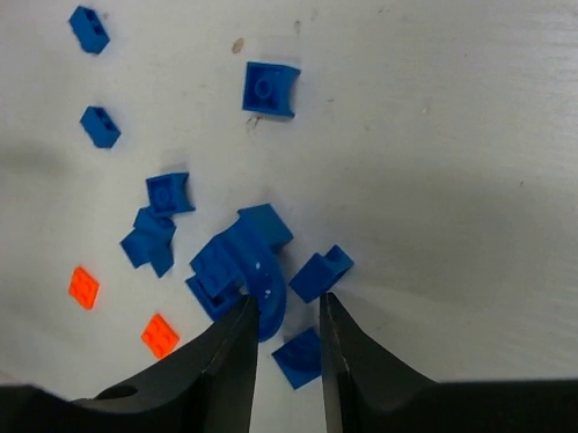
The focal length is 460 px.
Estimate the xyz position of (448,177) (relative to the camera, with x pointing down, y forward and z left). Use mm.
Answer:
(-11, 135, -47)

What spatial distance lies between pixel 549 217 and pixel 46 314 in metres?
0.247

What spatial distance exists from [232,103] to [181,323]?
0.316 feet

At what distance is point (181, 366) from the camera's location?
86 millimetres

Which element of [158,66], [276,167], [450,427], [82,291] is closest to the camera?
[450,427]

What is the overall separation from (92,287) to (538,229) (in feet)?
0.645

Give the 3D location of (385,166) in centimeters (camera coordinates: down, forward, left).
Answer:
(-1.6, 14.4, -3.0)

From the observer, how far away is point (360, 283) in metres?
0.153

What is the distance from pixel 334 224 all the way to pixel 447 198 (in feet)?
0.127

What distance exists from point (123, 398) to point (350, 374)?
0.124 feet

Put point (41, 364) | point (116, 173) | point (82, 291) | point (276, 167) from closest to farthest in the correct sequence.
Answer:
1. point (276, 167)
2. point (116, 173)
3. point (82, 291)
4. point (41, 364)

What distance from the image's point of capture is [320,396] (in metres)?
0.167

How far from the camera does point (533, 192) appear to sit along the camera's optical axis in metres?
0.124

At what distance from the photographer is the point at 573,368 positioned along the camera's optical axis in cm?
12.3

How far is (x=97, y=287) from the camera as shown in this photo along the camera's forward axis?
8.84 inches

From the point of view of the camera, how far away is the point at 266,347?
0.581ft

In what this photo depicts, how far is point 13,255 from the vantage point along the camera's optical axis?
260mm

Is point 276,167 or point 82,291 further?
point 82,291

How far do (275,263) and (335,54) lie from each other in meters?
0.070

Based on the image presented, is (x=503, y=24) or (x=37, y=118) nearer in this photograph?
(x=503, y=24)

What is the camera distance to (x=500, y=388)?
32mm

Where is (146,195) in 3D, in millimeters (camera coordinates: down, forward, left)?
(-9, 199, 61)

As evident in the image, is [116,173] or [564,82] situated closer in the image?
[564,82]
